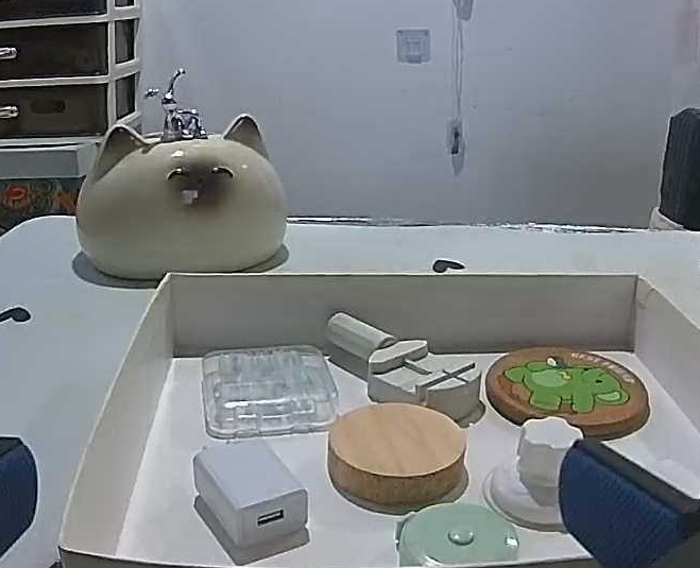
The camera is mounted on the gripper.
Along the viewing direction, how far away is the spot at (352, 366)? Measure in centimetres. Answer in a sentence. From where the picture was taken, the spot at (352, 366) is about 49.2 centimetres away.
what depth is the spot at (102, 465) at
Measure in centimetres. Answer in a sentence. The distance between the lens and the spot at (102, 465) is 32.2 centimetres.
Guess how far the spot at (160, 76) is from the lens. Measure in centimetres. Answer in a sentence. Measured from the camera, the spot at (160, 76) is 132.9 centimetres away.
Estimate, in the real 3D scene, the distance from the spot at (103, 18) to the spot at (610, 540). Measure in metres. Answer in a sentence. The distance of the spot at (103, 18) from the spot at (610, 540) is about 1.128 metres.
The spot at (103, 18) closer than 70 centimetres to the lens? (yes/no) no
